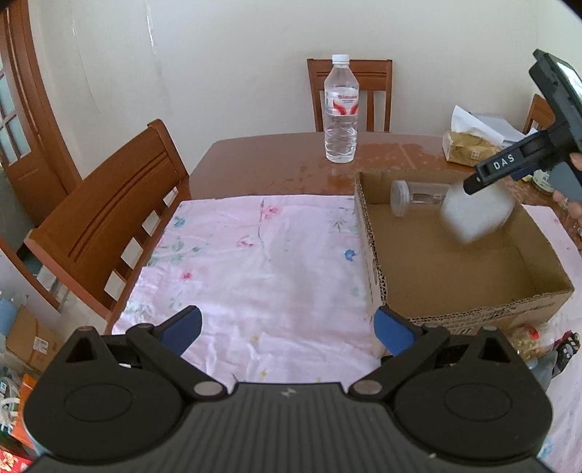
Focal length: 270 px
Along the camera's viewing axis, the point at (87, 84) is 1046 mm out.
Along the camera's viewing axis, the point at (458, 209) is 309 mm out.
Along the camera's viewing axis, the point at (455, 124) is 478 mm out.
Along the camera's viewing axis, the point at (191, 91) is 1143 mm out.
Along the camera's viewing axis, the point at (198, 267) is 357 mm out.
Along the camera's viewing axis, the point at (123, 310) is 315 mm out.
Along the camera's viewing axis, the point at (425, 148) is 564 mm out.
